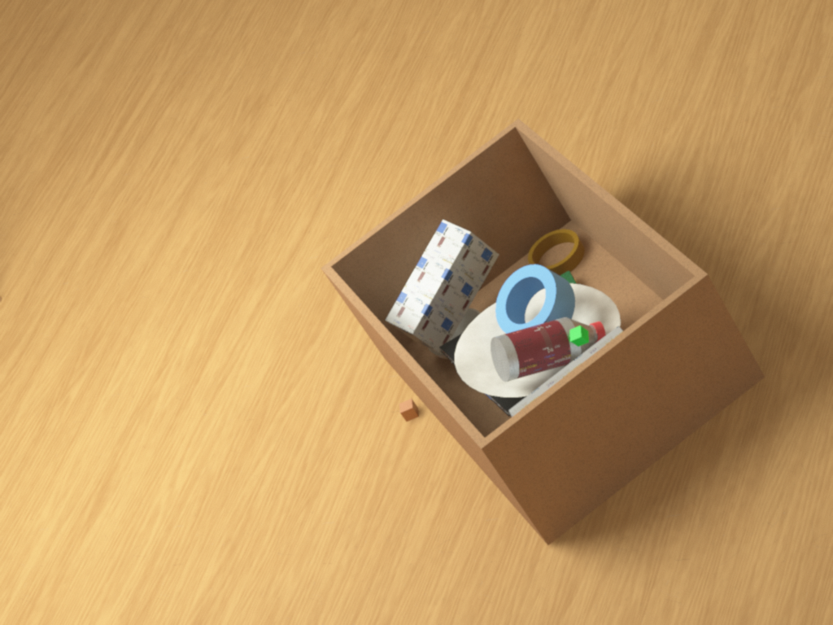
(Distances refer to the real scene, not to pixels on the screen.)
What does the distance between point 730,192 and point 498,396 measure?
20.51 inches

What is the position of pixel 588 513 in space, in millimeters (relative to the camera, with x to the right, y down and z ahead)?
(248, 289, 3234)

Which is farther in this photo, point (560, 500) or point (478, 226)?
point (478, 226)

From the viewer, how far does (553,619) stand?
3123 mm

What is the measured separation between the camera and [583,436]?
3.167m

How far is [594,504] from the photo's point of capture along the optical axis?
10.600 ft

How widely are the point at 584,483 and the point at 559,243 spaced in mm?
609

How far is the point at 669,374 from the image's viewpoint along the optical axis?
318.2cm

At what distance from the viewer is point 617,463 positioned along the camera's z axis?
3.215m

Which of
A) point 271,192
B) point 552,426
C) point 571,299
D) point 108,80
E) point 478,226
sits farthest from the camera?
point 108,80

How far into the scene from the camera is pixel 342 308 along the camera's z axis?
3.866m

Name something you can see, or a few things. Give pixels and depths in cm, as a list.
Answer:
- cube (579, 336): 324.9 cm

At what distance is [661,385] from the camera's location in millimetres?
3185

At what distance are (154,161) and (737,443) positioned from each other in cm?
171.9

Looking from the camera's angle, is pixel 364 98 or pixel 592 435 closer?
pixel 592 435

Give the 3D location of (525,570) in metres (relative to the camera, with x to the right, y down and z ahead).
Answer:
(0.157, 0.370, 3.215)

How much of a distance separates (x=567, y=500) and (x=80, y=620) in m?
0.890

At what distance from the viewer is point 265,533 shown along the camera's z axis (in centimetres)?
354.6
